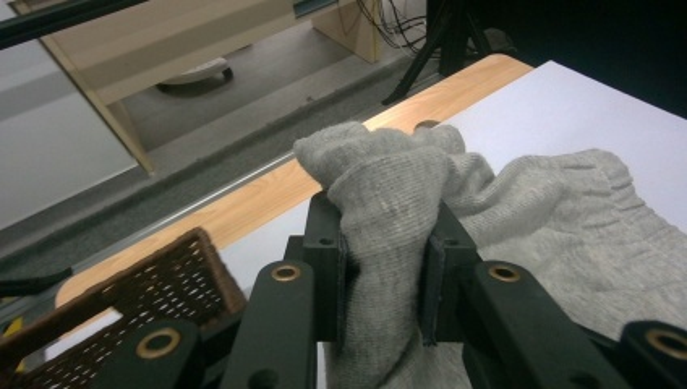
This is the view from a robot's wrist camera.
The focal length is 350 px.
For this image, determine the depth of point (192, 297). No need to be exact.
0.34 meters.

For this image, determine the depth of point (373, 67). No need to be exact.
1.74 meters.

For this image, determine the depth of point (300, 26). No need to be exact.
2.12 meters.

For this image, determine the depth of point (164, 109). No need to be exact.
1.73 meters.

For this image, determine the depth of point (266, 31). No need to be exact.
1.41 meters.

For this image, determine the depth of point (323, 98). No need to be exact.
1.63 meters.

